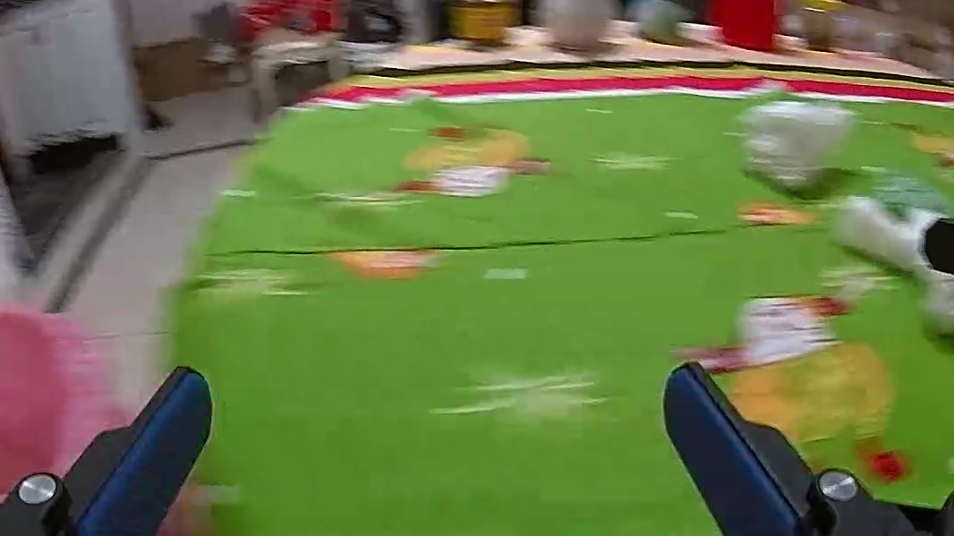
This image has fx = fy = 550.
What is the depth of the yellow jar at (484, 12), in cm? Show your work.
Real size ≈ 11.3 cm
Opposite edges: (450, 12), (519, 12)
Apparent size = 519 − 450 = 69 px
Distance from the camera = focal length × real size / apparent size = 550 × 11.3 / 69 = 90.1 cm
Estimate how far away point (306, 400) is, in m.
0.25
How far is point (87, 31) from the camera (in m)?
2.49
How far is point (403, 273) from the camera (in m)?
0.34
